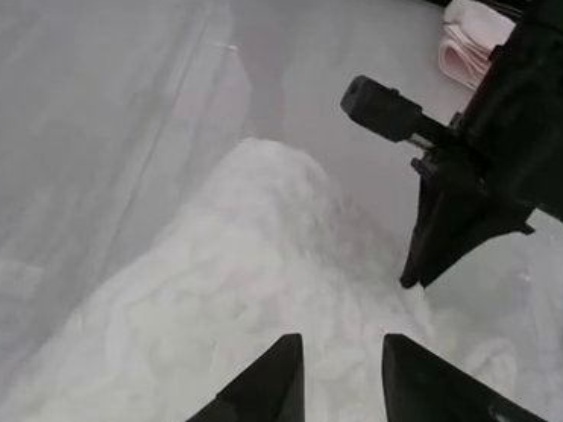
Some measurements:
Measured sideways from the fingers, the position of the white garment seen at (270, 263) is 1.1 in left.
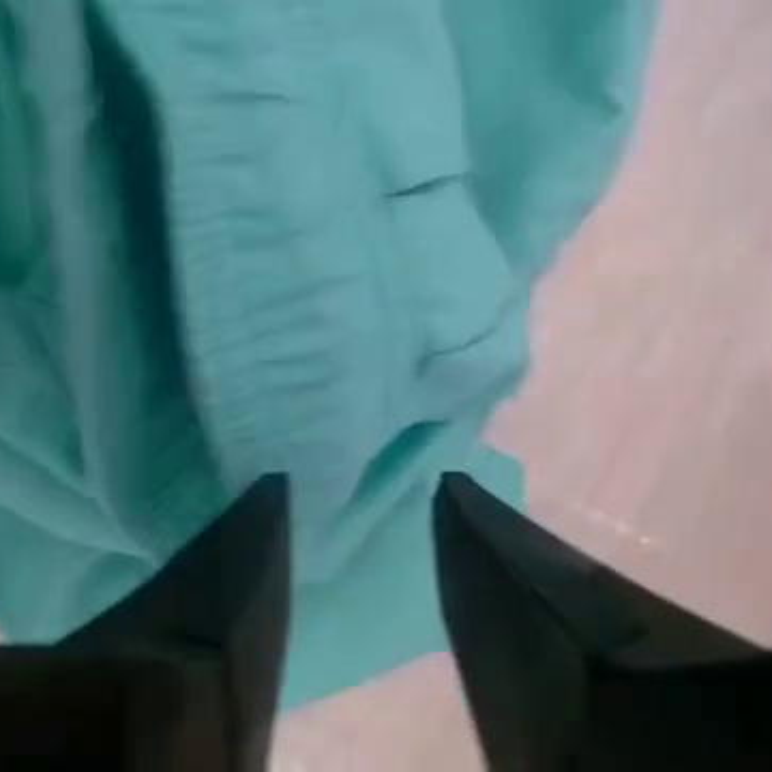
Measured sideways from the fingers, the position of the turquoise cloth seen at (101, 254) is 1.8 in left.
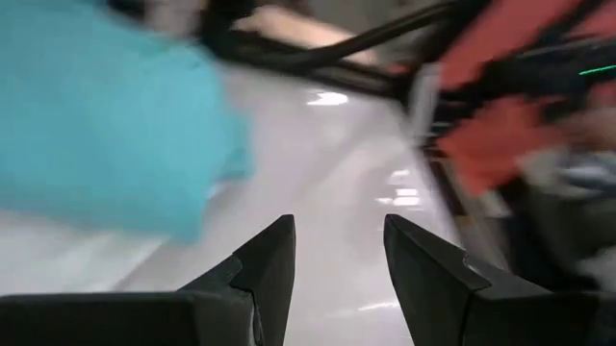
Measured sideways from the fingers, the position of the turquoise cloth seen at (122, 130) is 6.5 in left.
